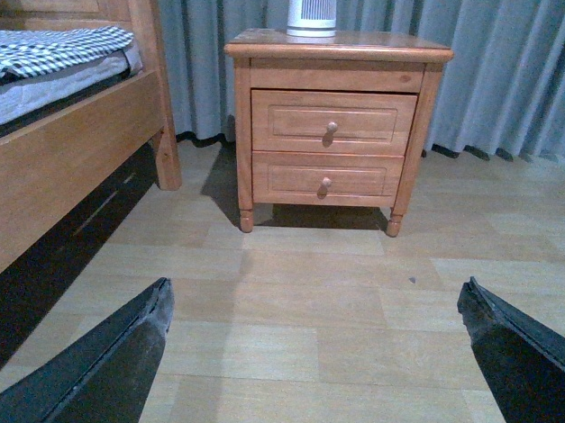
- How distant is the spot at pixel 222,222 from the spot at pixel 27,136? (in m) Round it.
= 0.59
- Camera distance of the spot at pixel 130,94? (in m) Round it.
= 0.83
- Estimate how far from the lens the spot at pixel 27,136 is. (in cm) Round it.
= 52
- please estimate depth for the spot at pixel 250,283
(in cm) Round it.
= 83
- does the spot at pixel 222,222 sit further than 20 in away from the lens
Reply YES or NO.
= YES
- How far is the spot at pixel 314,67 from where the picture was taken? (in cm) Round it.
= 78
